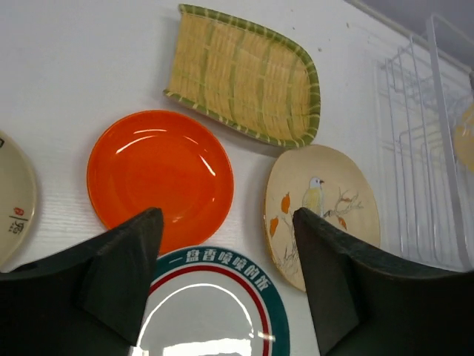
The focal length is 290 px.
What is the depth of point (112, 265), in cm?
9.4
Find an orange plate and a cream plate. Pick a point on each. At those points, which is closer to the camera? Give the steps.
Orange plate: at (157, 159), depth ≈ 30.6 cm
Cream plate: at (17, 174), depth ≈ 24.2 cm
Depths: 24.2 < 30.6
Closer: cream plate
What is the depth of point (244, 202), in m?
0.348
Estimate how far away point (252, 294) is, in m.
0.316
